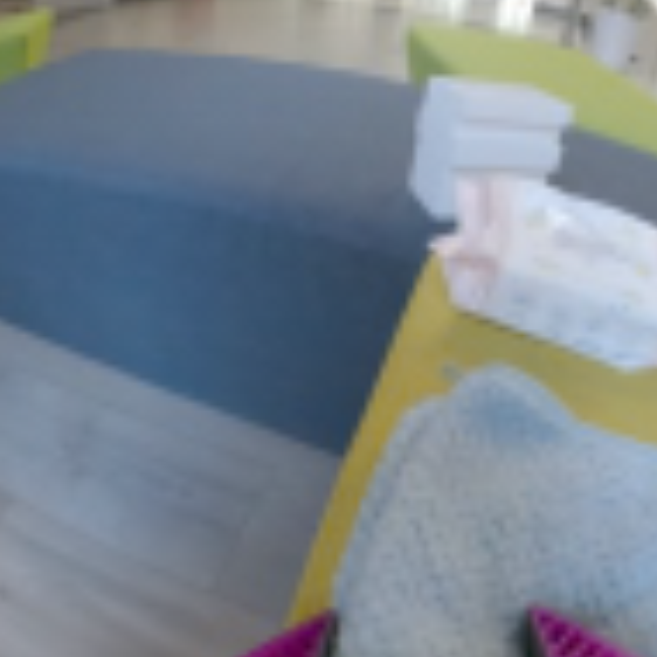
Operator: At what distance from the camera does point (93, 162) appear?
Robot: Approximately 58.7 cm.
Operator: Find out if point (24, 169) is farther than 120 cm from the camera
Reply YES or NO.
Robot: NO.
Operator: delta depth point (190, 10) vs point (397, 162)?
Robot: Approximately 318.4 cm.
Operator: distance point (24, 169) and point (190, 10)
Robot: Approximately 384.9 cm.
Operator: Checking: how far is point (494, 79) from my camera right now?
Robot: Approximately 97.4 cm.
